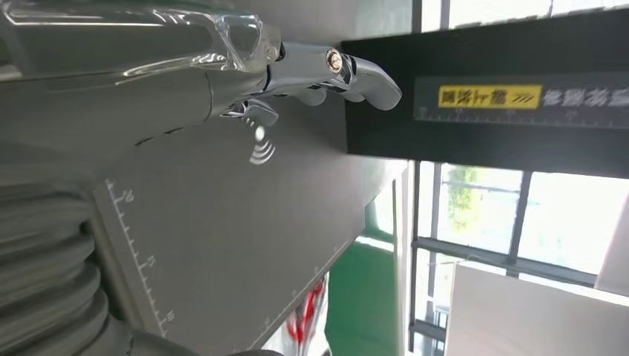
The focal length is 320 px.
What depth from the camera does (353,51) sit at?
39.6cm

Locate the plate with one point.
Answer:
[223,222]
